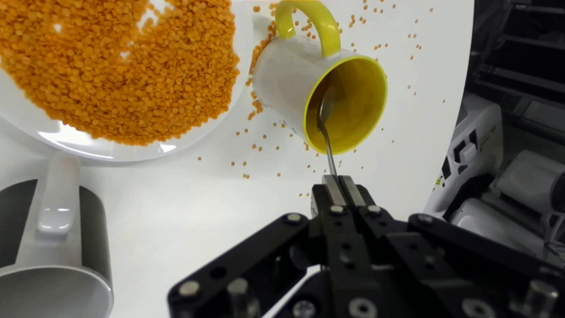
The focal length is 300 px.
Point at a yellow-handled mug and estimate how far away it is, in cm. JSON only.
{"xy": [301, 66], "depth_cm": 22.8}
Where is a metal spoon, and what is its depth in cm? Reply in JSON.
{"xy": [328, 105], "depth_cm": 27.8}
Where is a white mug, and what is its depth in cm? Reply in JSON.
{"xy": [55, 276], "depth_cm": 23.6}
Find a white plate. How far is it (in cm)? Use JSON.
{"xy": [26, 116], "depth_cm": 20.5}
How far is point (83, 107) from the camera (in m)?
0.22
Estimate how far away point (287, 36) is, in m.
0.26
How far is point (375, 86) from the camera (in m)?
0.25
